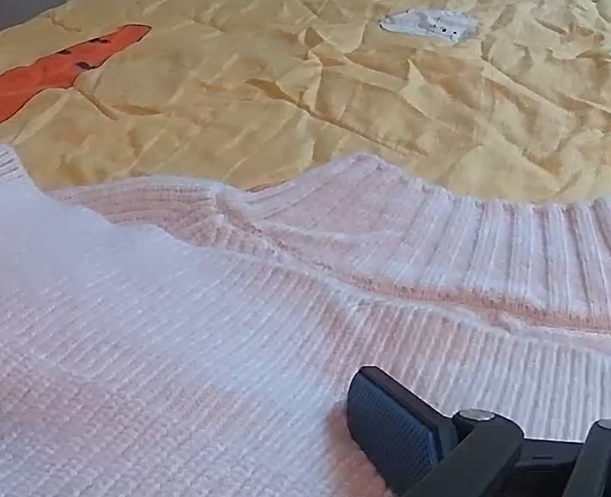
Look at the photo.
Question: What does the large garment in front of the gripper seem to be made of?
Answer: Ribbed knit fabric

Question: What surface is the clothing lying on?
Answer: A wrinkled yellow cloth, like a bedspread

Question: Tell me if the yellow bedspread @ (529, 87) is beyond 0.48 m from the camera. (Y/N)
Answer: N

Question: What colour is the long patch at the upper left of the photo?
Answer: Orange-red

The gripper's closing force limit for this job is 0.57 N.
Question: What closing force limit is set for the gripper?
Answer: The gripper's closing force limit is 0.57 N.

